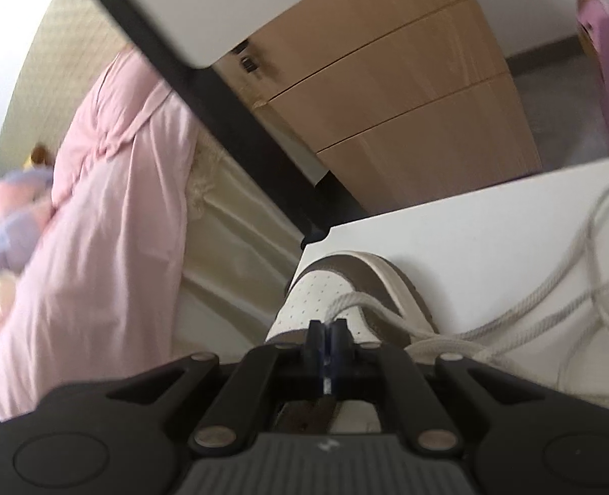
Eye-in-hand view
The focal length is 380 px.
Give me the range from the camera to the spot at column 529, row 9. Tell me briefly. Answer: Maybe 28.1 inches.
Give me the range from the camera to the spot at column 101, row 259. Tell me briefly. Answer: Maybe 18.3 inches.
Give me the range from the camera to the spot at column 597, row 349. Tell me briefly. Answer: Maybe 5.6 inches.
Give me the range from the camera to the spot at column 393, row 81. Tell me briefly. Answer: Maybe 21.9 inches.
